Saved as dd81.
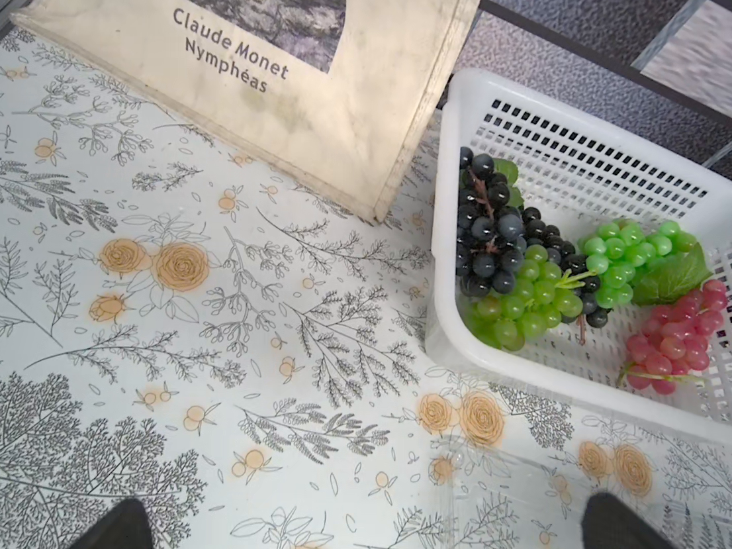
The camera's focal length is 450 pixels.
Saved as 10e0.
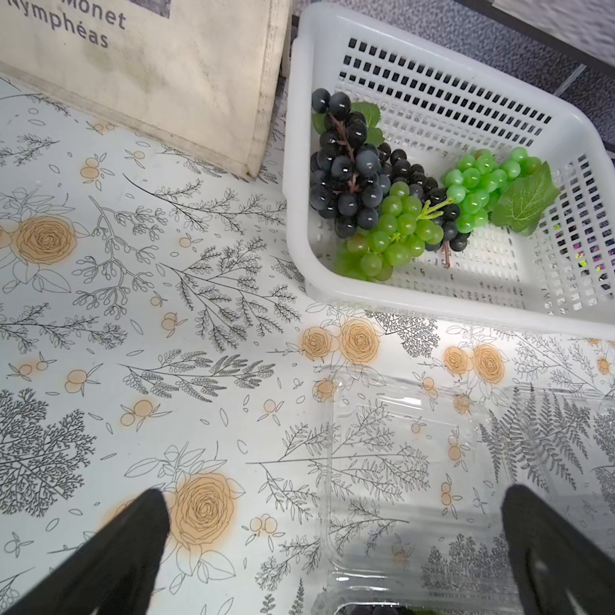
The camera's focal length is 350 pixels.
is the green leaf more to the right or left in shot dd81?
right

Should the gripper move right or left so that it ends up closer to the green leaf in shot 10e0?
right

